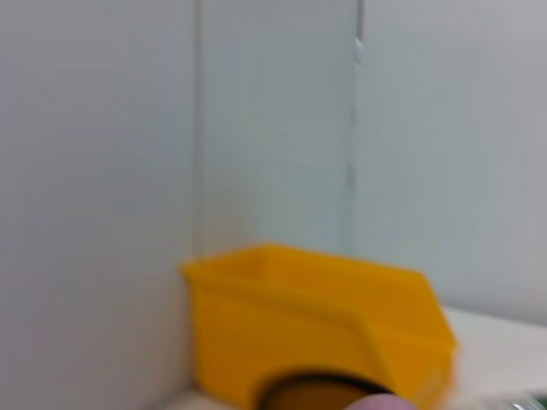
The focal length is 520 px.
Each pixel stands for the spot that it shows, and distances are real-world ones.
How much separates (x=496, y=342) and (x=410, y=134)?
18.2 cm

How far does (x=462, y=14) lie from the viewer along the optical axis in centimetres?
41.7

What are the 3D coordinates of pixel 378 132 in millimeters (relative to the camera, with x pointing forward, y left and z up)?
(468, -99, 67)

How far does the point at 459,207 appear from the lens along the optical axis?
43.6cm

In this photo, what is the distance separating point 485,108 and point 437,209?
9.0 centimetres

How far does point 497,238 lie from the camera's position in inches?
16.61

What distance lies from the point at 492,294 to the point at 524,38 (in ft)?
0.661

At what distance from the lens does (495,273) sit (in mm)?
426

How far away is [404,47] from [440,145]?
90 millimetres

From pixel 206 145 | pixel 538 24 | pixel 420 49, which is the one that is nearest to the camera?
pixel 206 145

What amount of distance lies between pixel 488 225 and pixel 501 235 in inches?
0.47

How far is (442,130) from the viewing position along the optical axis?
1.433ft

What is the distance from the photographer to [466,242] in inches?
17.17

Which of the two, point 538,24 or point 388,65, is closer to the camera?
point 538,24

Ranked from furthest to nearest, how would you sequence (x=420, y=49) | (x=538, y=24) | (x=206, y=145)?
(x=420, y=49) → (x=538, y=24) → (x=206, y=145)

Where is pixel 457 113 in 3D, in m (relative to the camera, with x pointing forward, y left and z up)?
(0.428, -0.155, 0.077)

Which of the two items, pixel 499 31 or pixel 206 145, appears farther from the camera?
pixel 499 31

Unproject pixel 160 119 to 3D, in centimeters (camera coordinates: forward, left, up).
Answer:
(26.7, 5.5, 4.5)

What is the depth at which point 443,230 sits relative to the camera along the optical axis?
0.445 metres

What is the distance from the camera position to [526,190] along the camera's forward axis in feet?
1.331

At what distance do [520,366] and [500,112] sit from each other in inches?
7.54

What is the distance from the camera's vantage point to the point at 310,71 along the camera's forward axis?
398mm
